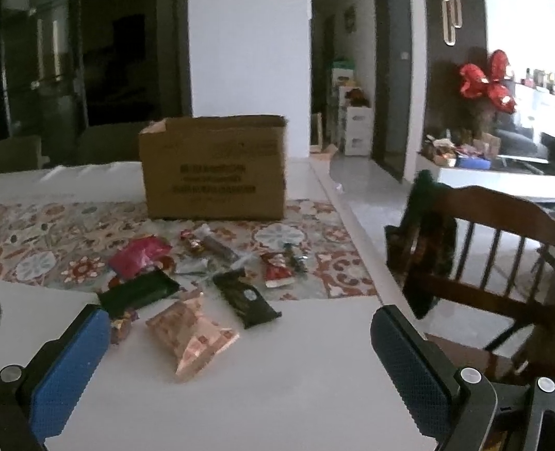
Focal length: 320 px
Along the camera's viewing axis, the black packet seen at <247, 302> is 32.9 cm out.
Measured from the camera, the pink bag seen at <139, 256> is 38.3 cm away.
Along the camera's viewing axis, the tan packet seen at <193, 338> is 25.4 cm out.
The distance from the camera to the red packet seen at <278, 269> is 37.3 cm.
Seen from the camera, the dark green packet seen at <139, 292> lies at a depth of 33.0 cm.
